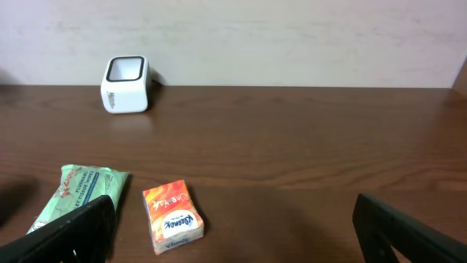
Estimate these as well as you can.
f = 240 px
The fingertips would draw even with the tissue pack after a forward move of 4.5 inches.
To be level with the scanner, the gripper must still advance 14.9 inches.
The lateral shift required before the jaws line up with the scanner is 8.1 inches to the left.
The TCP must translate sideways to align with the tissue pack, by 2.4 inches to the left.
